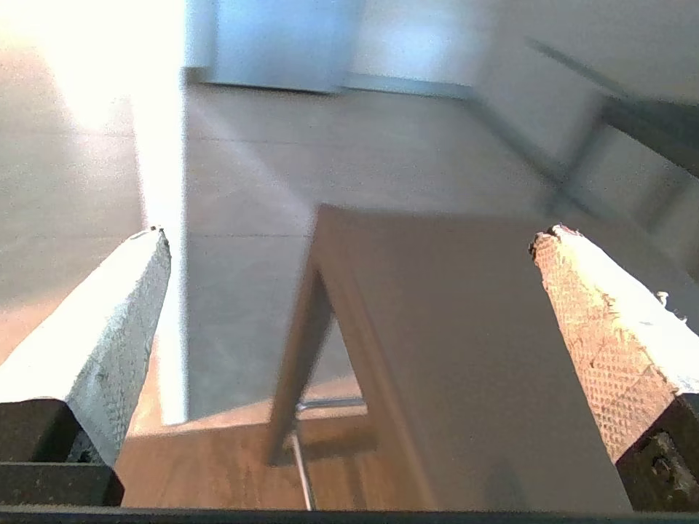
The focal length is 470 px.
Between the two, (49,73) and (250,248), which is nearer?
(250,248)

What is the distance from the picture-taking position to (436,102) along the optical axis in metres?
2.492

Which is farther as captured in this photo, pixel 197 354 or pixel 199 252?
pixel 199 252

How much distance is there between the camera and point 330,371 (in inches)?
40.73

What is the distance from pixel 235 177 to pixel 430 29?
1.363m

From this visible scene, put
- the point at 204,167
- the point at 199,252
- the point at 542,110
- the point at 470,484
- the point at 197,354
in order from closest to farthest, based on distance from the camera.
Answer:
the point at 470,484 < the point at 197,354 < the point at 199,252 < the point at 204,167 < the point at 542,110

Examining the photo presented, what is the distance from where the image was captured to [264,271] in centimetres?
123.7

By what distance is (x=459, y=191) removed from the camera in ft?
5.990

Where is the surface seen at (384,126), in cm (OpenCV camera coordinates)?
(14.8, -60.1, 213.2)

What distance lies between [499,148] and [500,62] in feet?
1.418

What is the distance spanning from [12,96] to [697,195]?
2.317m

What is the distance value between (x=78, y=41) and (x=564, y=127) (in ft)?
7.200

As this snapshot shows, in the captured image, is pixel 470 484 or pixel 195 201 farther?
pixel 195 201

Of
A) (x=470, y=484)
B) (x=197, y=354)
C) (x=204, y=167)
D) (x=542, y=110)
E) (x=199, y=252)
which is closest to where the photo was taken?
(x=470, y=484)

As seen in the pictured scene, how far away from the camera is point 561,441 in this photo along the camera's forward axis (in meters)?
0.344

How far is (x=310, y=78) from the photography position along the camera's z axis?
220.4 centimetres

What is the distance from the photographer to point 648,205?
1.604m

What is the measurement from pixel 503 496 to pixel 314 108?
79.98 inches

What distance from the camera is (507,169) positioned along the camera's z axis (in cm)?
205.9

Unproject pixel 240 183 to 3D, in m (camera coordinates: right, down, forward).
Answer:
(-0.361, -0.257, 1.536)

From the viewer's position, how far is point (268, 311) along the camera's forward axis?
112.6 centimetres

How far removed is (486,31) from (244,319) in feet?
6.690

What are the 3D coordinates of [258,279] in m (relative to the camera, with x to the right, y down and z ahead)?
(-0.237, 0.046, 1.202)
